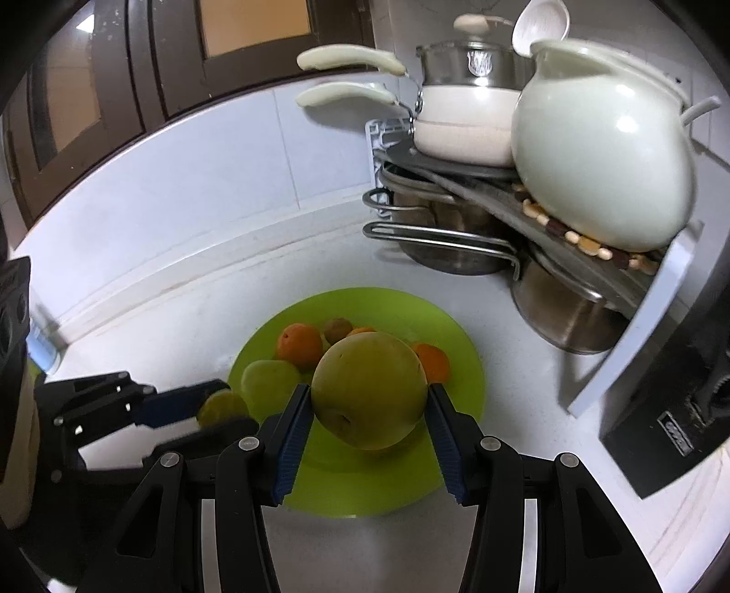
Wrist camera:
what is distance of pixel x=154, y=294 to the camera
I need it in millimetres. 379 millimetres from the camera.
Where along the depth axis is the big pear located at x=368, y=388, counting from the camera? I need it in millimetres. The camera is 100 millimetres from the big pear located at x=368, y=388.
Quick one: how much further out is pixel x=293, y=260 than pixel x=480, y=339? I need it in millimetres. 136 millimetres behind.
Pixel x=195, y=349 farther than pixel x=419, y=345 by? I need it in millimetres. 75 millimetres farther.
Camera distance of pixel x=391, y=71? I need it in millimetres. I'd estimate 235 millimetres.
